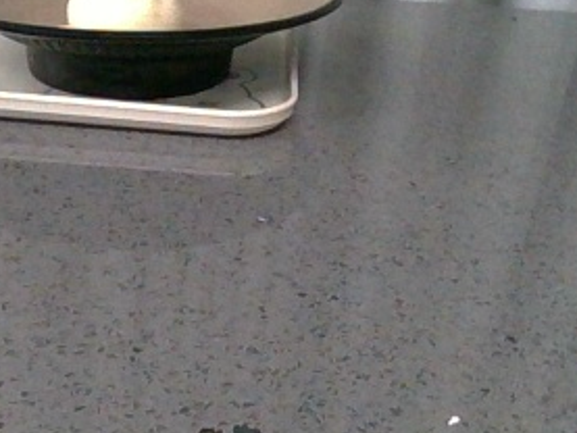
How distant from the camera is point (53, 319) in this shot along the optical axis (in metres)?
0.247

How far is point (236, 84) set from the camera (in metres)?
0.444

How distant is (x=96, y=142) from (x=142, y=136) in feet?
0.075

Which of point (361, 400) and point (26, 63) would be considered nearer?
point (361, 400)

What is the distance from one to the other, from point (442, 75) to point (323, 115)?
0.111 metres

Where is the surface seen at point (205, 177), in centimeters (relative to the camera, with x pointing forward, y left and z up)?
(34.9, 3.5, 1.6)

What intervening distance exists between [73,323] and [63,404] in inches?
1.52

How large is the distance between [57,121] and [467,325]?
21.6 centimetres

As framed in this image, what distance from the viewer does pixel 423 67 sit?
524 mm

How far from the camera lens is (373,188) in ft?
1.172

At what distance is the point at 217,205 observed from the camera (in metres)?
0.328

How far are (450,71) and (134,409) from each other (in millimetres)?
359

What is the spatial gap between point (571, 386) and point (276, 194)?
13.8 cm

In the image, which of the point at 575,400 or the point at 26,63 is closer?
the point at 575,400

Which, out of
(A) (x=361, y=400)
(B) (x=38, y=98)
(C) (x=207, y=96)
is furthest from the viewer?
(C) (x=207, y=96)

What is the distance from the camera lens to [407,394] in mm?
236

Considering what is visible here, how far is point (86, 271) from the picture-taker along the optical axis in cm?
27.3

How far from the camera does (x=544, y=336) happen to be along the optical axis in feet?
0.888

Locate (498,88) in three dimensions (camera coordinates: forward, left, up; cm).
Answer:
(49.5, -11.5, 7.1)

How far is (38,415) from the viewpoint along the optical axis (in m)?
0.207

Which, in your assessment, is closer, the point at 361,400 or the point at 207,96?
the point at 361,400

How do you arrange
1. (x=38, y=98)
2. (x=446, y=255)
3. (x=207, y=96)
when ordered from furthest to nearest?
(x=207, y=96)
(x=38, y=98)
(x=446, y=255)

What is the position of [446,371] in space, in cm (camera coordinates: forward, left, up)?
(24.8, -4.5, -4.5)
